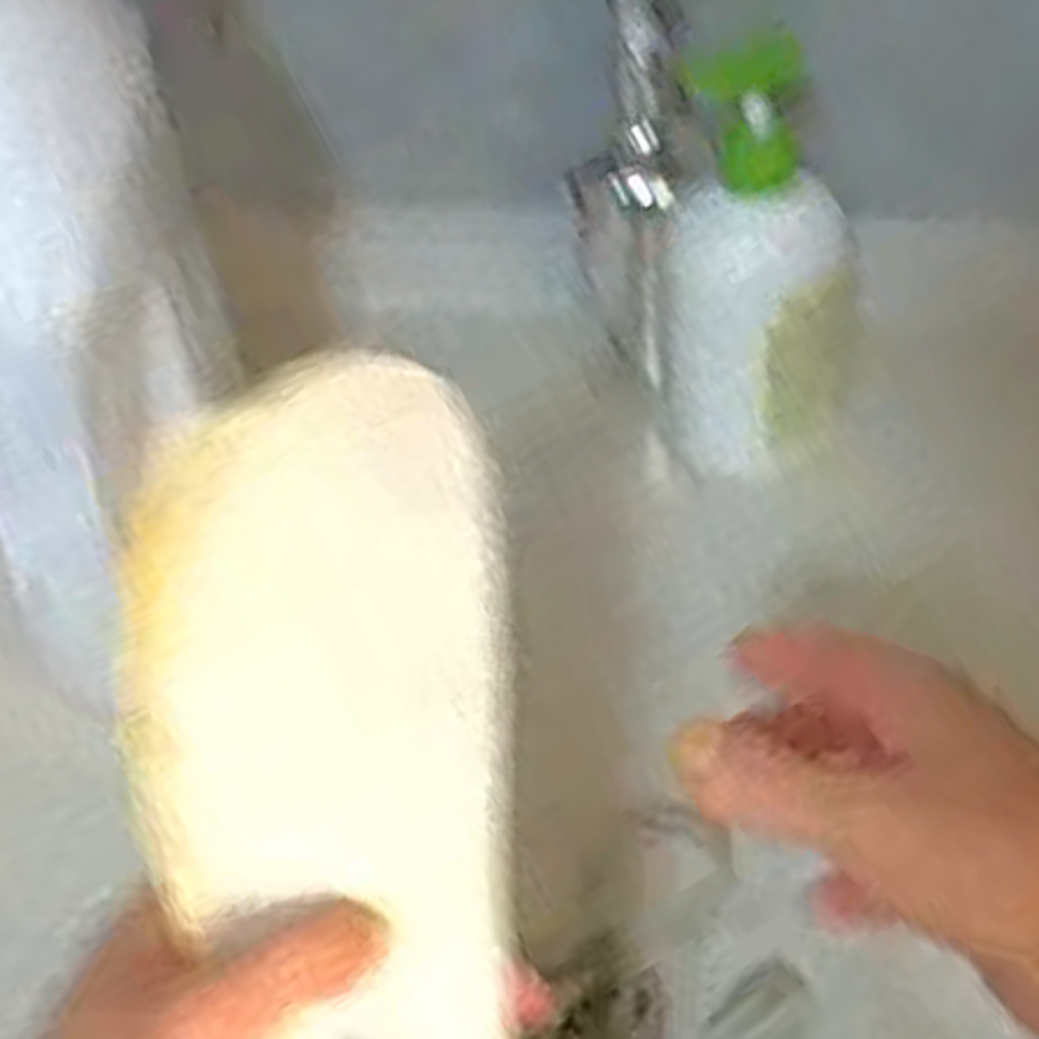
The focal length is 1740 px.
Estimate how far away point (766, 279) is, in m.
0.718
